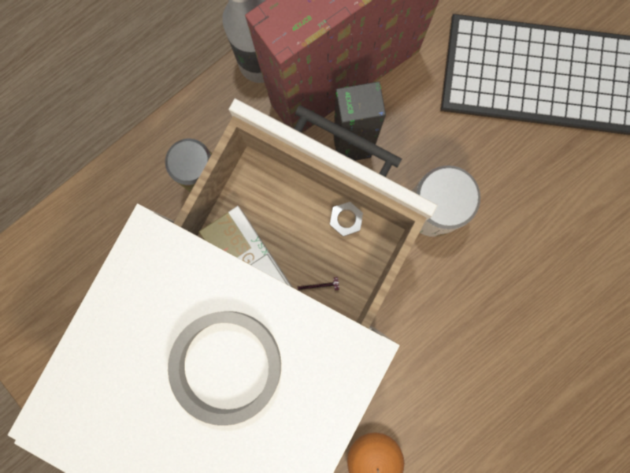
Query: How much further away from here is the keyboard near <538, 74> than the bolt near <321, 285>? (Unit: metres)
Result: 0.158 metres
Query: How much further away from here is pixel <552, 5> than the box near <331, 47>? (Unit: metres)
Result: 0.246 metres
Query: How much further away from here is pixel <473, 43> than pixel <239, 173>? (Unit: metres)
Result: 0.142 metres
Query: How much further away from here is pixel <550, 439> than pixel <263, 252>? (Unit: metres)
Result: 0.163 metres
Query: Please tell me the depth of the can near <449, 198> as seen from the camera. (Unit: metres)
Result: 0.759 metres
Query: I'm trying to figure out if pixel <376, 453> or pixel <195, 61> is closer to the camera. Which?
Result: Pixel <376, 453>
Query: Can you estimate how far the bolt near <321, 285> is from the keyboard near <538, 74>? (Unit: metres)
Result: 0.418 metres
